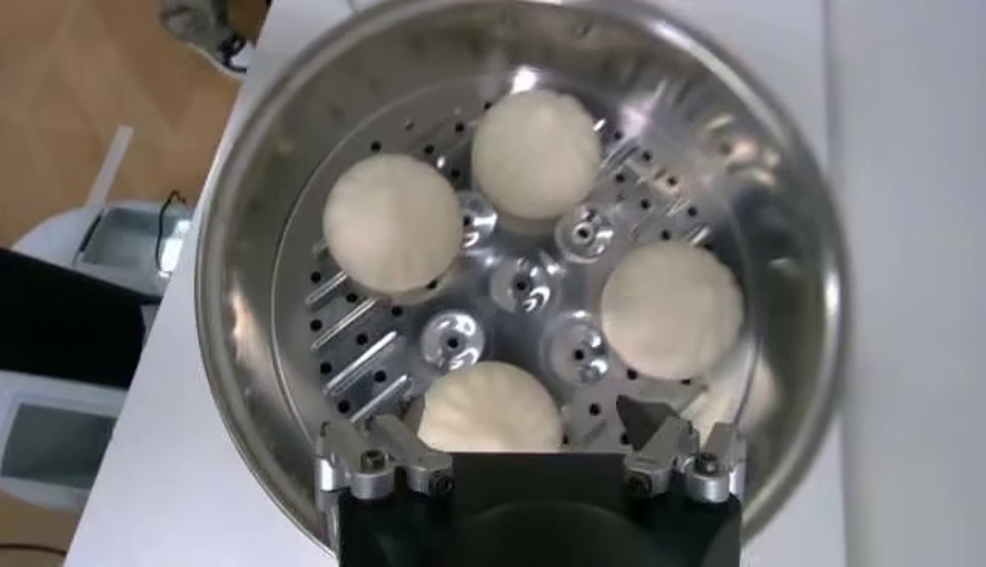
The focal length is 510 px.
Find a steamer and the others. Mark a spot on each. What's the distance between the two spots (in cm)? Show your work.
Steamer: pixel (247, 230), depth ≈ 24.7 cm
Others: pixel (535, 151), depth ≈ 27.8 cm
Gap across the image ≈ 14.9 cm
Depth gap = 27.8 − 24.7 = 3.1 cm
Distance = √(gap across the image² + depth gap²) = √(14.9² + 3.1²) = 15.2 cm
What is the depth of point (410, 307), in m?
0.29
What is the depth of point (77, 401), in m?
0.88
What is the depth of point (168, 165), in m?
1.30
